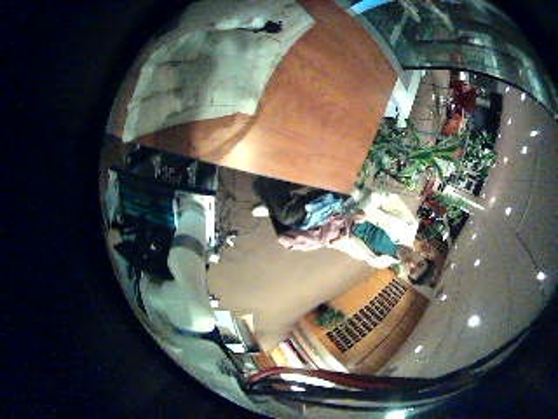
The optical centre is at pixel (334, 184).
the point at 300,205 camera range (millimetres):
665
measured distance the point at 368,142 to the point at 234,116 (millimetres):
457
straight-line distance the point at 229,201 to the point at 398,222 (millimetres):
1268
